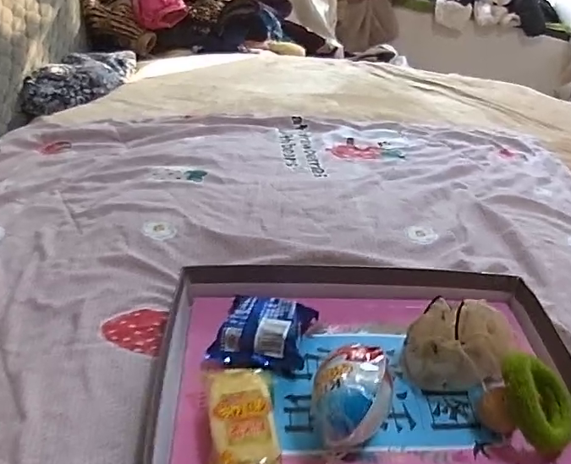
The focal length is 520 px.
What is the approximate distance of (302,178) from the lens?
0.653 meters

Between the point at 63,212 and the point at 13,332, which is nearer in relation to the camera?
the point at 13,332

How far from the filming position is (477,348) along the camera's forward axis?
345mm

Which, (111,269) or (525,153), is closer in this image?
(111,269)

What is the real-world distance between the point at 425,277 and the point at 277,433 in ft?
0.670

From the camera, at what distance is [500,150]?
0.846m

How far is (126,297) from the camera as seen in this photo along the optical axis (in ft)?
1.448

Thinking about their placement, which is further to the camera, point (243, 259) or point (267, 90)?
point (267, 90)

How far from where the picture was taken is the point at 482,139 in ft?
2.898

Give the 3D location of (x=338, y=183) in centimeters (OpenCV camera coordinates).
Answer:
(6.4, -6.0, 64.0)

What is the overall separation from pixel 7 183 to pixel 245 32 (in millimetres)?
1370

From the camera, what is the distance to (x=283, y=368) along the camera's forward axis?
1.207ft

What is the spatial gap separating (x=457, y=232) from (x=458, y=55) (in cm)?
245.6

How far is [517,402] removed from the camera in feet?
0.984

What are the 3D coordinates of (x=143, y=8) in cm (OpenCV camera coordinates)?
(-45.0, -76.3, 157.2)

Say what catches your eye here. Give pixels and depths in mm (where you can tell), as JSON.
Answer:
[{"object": "yellow cake packet", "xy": [244, 429], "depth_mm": 290}, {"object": "beige scrunchie", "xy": [452, 341], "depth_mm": 354}, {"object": "blue snack packet", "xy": [261, 332], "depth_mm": 368}, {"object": "blue-red-white packet", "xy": [352, 395], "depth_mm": 287}, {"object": "green scrunchie", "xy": [540, 404]}]

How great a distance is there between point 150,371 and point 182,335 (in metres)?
0.038

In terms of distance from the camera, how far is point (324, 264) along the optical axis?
17.43 inches
